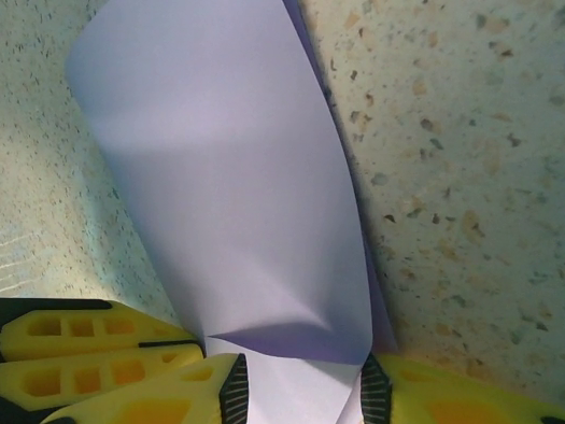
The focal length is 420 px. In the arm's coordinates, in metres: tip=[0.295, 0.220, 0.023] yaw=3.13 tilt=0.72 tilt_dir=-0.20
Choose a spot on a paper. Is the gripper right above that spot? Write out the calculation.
Paper: pixel (195, 84)
Spot straight below the gripper: (344, 342)
Error right in the image ≈ -0.051 m
Error up in the image ≈ 0.060 m
Image right, in the arm's axes = (cos(yaw), sin(yaw)) = (cos(3.13), sin(3.13)) = (-1.000, 0.012)
Image up, in the arm's axes = (-sin(yaw), cos(yaw)) = (-0.012, -1.000)
Move = error right * image right + error up * image up = -0.051 * (-1.000, 0.012) + 0.060 * (-0.012, -1.000) = (0.050, -0.061) m
New position = tip + move = (0.295, 0.220) + (0.050, -0.061) = (0.345, 0.159) m
Distance to move = sqrt(0.050^2 + (-0.061)^2) = 0.079 m
Lined up (within 0.02 m)? 0.079 >= 0.02, so no
